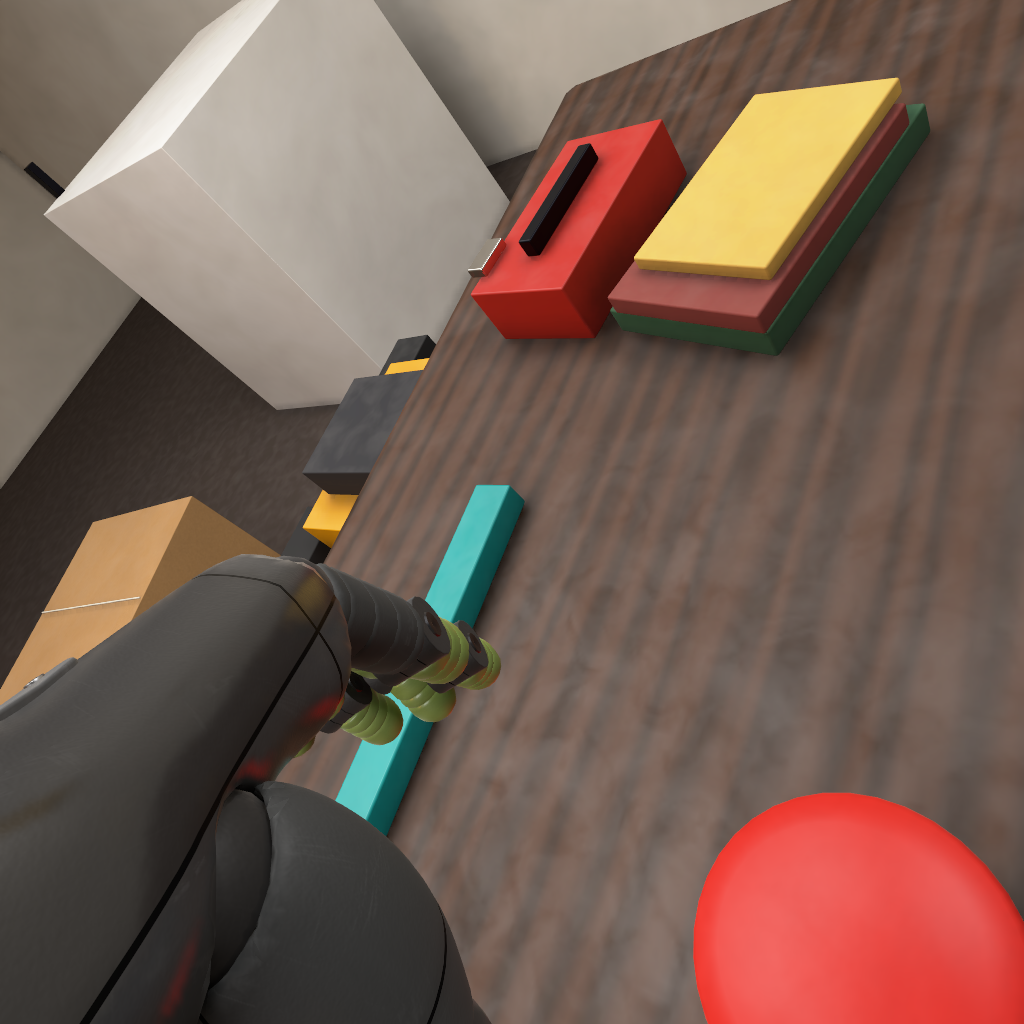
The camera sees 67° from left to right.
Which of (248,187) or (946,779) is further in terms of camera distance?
(248,187)

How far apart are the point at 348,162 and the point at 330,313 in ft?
1.405

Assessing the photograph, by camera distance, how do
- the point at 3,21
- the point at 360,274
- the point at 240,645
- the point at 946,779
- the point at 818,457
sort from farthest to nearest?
1. the point at 3,21
2. the point at 360,274
3. the point at 818,457
4. the point at 946,779
5. the point at 240,645

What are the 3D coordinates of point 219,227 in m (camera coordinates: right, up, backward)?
(-0.728, 0.708, -1.923)

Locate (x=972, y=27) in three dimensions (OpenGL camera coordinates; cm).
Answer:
(36.4, 38.3, -61.1)

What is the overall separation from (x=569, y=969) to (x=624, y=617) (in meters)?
0.196

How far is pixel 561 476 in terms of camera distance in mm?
590

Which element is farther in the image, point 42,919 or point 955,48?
point 955,48

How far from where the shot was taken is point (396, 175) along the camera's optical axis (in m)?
2.267

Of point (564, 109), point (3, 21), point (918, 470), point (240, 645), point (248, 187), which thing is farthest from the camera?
point (3, 21)

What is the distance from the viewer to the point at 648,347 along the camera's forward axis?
616 mm

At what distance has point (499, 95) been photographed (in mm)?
2634

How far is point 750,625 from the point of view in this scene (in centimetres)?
43.9

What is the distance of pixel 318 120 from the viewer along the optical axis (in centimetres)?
205.4

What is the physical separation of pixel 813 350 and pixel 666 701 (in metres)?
0.259

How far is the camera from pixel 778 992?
0.247 m

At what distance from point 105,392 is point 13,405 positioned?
0.571 meters

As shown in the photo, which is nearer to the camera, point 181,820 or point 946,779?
point 181,820

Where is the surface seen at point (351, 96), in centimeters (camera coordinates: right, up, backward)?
(-44.3, 114.8, -213.4)

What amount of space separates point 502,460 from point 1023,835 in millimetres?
426

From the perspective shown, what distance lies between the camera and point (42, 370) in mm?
4217

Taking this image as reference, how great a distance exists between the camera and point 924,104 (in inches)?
21.98

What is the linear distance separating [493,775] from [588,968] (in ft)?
0.404
